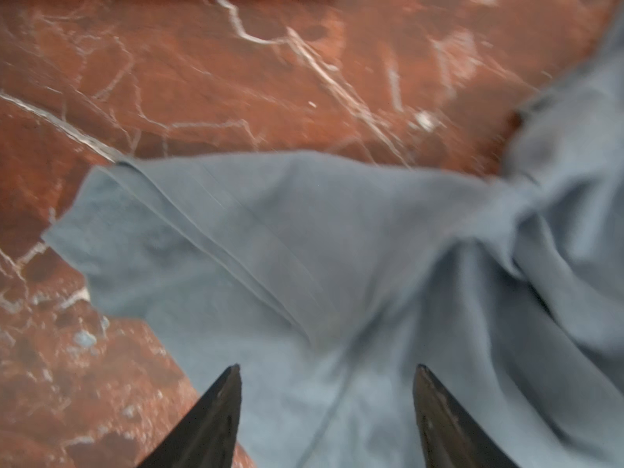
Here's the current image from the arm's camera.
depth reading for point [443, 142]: 14.7 cm
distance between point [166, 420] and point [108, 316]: 6.2 cm
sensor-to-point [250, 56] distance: 15.0 cm
